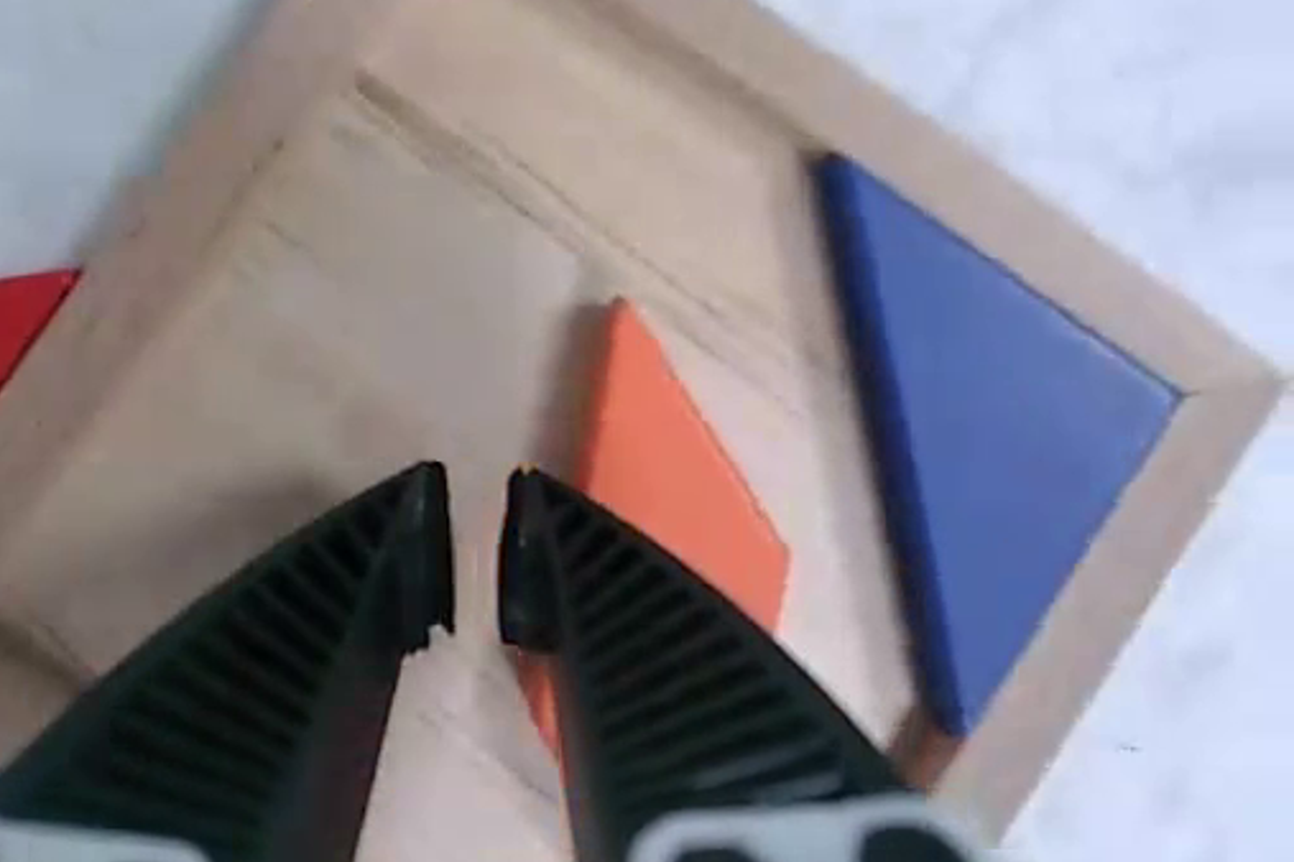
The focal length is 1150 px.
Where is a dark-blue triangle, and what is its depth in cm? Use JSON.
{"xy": [1014, 422], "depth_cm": 13.4}
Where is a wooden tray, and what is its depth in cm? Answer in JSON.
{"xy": [504, 116], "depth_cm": 13.5}
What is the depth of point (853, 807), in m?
0.078
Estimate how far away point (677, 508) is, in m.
0.132
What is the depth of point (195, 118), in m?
0.131
